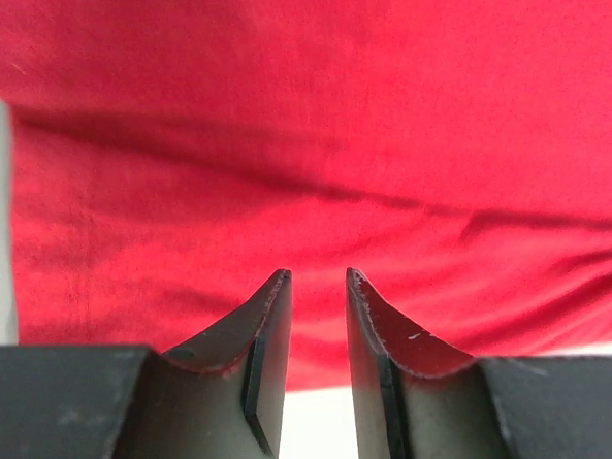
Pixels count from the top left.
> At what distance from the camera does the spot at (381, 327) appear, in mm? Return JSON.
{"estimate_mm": 89}
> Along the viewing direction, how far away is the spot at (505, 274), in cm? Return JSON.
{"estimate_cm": 23.5}
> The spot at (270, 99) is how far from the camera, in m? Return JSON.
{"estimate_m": 0.153}
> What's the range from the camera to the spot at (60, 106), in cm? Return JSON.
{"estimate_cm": 13.6}
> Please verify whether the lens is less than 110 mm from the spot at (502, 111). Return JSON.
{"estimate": false}
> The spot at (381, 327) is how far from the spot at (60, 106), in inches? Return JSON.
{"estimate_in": 5.0}
